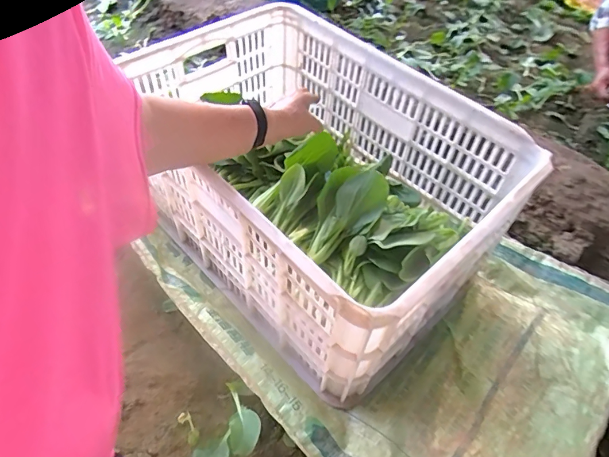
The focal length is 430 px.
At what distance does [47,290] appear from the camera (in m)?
0.225

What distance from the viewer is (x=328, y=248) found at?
67.9 centimetres

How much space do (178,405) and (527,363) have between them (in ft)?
1.787

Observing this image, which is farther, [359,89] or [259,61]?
[259,61]

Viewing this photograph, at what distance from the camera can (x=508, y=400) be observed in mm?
630

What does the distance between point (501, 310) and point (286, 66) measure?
660mm

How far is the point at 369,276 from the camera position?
0.650m

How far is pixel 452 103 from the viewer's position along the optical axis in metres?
0.686

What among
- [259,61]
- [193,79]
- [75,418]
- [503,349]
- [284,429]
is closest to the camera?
[75,418]

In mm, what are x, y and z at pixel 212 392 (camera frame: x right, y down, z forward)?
(-146, 261, 685)

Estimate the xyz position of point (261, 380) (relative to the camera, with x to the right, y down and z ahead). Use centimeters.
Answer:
(-6.6, 23.1, 65.3)

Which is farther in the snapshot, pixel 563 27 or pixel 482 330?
pixel 563 27

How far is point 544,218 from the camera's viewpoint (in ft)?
2.803

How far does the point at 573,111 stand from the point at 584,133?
0.229 feet

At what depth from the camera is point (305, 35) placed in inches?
34.29

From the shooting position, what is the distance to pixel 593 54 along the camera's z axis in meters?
1.334

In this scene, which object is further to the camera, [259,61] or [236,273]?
[259,61]

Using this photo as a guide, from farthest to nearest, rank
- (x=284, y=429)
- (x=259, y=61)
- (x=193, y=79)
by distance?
(x=259, y=61), (x=193, y=79), (x=284, y=429)

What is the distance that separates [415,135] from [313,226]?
0.258m

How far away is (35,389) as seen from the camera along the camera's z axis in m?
0.217

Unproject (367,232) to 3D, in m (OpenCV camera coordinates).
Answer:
(0.097, 0.006, 0.664)

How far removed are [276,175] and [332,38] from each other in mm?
284

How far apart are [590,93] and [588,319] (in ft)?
2.665
